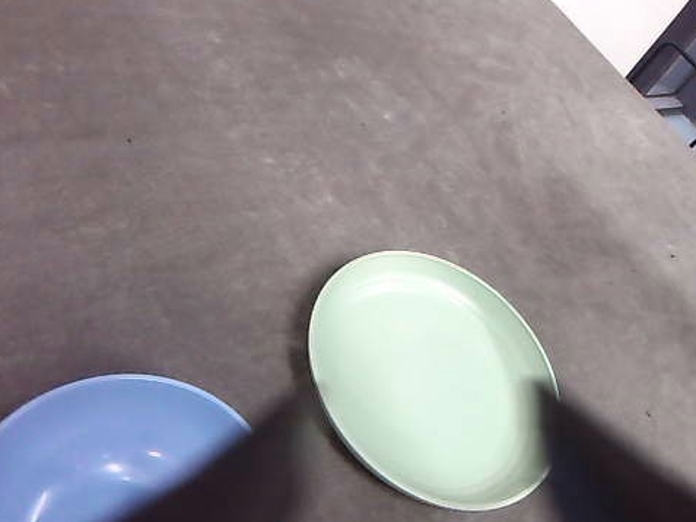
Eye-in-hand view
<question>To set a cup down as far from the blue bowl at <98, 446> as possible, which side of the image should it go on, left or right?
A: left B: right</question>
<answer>B</answer>
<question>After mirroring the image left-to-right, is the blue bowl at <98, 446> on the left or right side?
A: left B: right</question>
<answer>B</answer>
